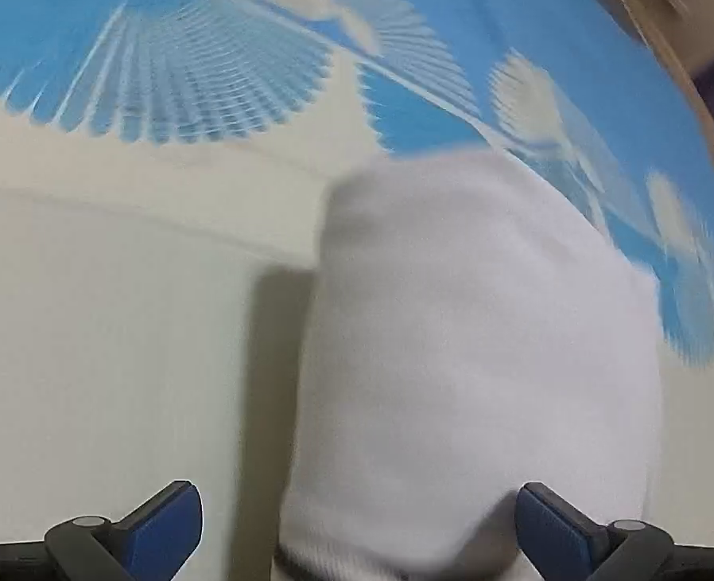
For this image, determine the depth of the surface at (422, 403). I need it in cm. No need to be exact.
Around 16 centimeters.

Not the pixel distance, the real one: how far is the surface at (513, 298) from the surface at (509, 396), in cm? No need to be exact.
Around 3 centimeters.

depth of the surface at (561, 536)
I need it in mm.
Around 110 millimeters.

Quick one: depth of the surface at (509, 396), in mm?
Around 164 millimeters.

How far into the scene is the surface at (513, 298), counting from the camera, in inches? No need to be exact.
Around 7 inches.

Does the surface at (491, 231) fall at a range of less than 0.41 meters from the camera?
Yes.

